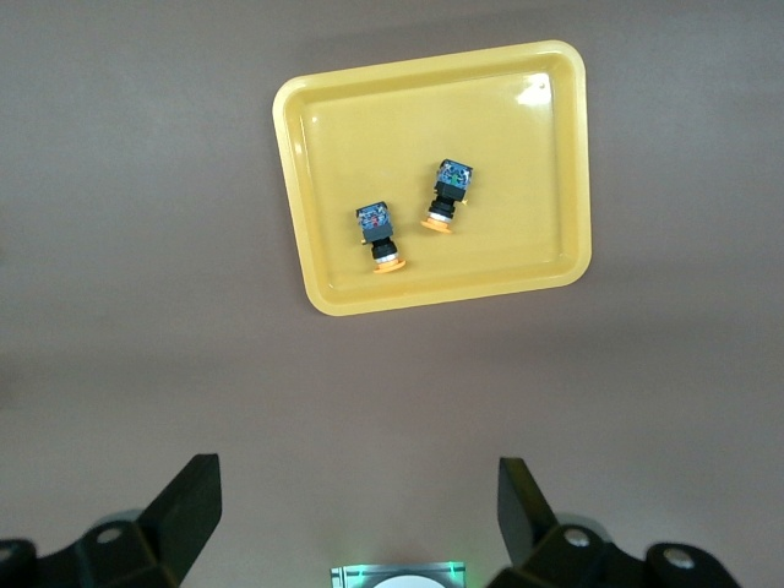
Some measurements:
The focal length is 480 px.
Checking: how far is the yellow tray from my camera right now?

53.3 centimetres

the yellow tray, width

33.2 centimetres

